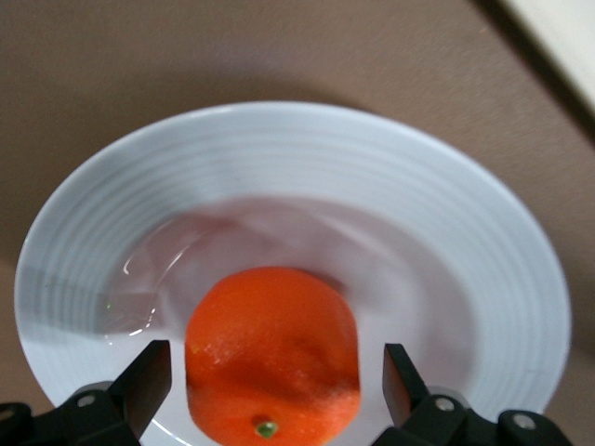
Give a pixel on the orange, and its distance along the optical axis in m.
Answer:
[271, 348], 0.119 m

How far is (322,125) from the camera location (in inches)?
4.25

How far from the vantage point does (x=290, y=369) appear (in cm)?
11.8

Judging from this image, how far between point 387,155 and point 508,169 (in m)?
0.056

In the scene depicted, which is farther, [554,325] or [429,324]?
[429,324]

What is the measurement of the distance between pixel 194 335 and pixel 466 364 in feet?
0.364

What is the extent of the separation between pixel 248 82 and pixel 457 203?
0.082m

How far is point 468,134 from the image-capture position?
0.426 ft

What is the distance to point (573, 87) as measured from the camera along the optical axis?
0.121m

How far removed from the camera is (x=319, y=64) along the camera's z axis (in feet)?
0.400

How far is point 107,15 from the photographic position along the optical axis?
4.65 inches

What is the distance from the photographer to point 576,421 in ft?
0.605

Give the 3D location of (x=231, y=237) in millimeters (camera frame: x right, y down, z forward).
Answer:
(-28, 4, 147)

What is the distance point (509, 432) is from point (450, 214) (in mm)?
64

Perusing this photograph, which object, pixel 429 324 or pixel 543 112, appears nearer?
pixel 543 112

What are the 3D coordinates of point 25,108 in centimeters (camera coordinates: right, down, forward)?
(-10.1, -4.4, 13.2)

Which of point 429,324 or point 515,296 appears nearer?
point 515,296

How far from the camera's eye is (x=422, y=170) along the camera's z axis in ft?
0.370
